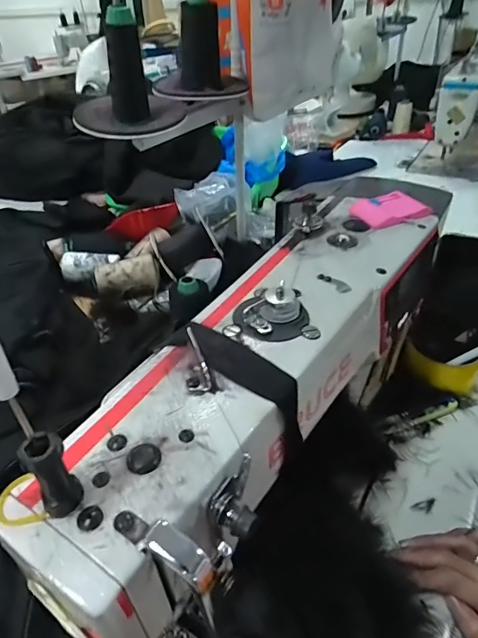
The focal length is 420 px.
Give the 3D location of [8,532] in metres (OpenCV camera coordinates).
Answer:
(-0.102, 0.094, 0.184)

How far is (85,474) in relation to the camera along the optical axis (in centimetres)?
20.5

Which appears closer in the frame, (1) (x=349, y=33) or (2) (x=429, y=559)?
(2) (x=429, y=559)

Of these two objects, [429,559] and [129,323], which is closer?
[429,559]

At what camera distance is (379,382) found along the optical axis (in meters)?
0.483

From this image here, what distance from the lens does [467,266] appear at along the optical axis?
19.47 inches

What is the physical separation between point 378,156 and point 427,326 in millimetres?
974

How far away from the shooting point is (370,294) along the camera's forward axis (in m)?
0.330

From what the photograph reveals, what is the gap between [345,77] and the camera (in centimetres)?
141.2

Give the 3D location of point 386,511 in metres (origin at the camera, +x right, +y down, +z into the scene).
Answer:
(0.141, 0.185, 0.409)

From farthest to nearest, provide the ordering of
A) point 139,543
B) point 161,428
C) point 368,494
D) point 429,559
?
point 368,494 → point 429,559 → point 161,428 → point 139,543

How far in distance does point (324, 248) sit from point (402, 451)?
0.247 metres

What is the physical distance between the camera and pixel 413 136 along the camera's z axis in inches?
50.83

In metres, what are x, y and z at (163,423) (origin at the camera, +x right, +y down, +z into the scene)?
(-0.041, 0.057, 0.228)

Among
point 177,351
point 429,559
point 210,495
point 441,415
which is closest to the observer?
point 210,495

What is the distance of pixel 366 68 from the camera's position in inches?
62.12

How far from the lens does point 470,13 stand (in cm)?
211.1

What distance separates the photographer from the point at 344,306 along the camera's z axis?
0.312 m

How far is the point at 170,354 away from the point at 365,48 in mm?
1623

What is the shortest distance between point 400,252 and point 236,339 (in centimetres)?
18.8

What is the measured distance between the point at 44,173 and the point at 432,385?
3.150 ft

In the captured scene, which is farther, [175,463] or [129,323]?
[129,323]

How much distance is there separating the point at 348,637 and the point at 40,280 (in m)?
0.611
